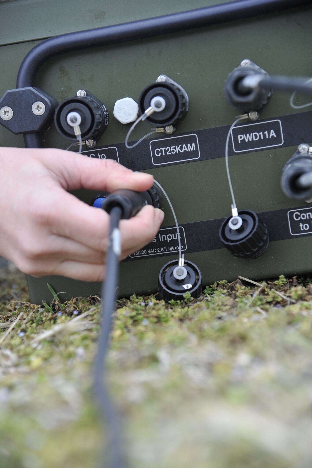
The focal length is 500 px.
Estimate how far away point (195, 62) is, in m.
0.38
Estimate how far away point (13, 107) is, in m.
0.38
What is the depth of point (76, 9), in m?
0.39
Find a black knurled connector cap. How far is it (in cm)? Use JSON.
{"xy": [245, 236], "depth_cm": 35.9}
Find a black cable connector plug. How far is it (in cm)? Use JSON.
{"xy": [133, 200], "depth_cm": 32.4}
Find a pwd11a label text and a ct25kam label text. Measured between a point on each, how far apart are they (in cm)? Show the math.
Pwd11a label text: at (257, 136), depth ≈ 37.4 cm
Ct25kam label text: at (174, 149), depth ≈ 38.4 cm
Offset in the image plane ≈ 6.2 cm
Depth offset = 38.4 − 37.4 = 1.0 cm
Straight-line distance = √(offset in the image plane² + depth offset²) = √(6.2² + 1.0²) = 6.3 cm
